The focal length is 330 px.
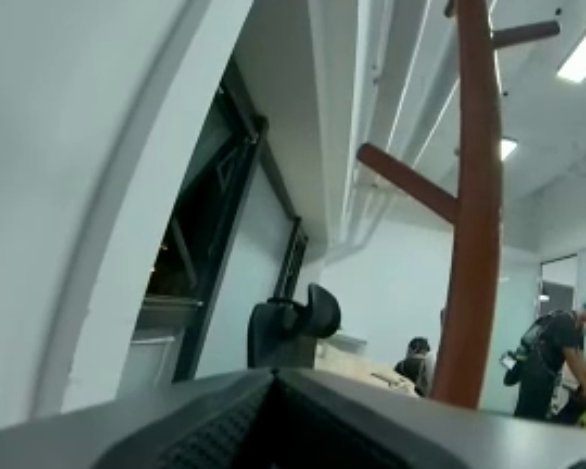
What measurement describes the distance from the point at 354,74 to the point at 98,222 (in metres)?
1.313

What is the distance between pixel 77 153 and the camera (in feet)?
0.817

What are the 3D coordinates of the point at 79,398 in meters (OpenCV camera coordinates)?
(-0.208, 0.167, 0.270)

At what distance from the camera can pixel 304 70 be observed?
103.4 centimetres

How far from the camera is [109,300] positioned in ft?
0.969

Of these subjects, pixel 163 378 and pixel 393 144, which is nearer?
pixel 163 378

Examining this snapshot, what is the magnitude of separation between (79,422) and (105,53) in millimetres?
303

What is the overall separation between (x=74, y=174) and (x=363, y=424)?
29.5 centimetres

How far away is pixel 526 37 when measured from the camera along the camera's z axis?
0.242m

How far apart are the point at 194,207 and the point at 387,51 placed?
0.971m

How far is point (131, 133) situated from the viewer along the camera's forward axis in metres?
0.299

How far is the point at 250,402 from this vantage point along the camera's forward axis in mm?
94

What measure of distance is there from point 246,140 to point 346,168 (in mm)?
1148

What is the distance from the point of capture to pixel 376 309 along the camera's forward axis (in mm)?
4412

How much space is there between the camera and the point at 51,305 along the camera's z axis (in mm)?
255

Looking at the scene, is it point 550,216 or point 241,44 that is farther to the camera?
point 550,216

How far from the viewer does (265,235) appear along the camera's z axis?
231.3 cm

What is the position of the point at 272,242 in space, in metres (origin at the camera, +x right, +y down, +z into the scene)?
(-0.158, 0.060, 2.514)

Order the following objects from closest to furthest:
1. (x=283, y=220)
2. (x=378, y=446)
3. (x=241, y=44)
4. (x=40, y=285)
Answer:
(x=378, y=446), (x=40, y=285), (x=241, y=44), (x=283, y=220)

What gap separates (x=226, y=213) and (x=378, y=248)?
359.5cm

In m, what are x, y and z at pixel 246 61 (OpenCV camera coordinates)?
(-0.159, -0.610, 1.055)

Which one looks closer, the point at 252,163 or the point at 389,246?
the point at 252,163

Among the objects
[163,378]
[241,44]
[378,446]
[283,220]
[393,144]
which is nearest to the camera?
[378,446]
